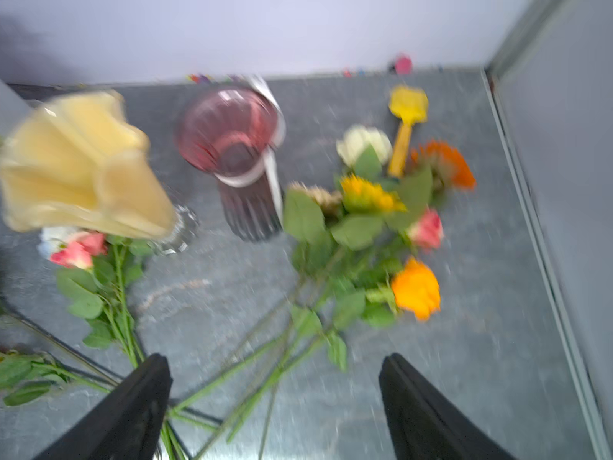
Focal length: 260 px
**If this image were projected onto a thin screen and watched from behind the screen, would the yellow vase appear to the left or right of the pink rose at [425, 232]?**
right

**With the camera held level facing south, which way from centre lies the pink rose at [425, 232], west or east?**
west

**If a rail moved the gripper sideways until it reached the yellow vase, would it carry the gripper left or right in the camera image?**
left

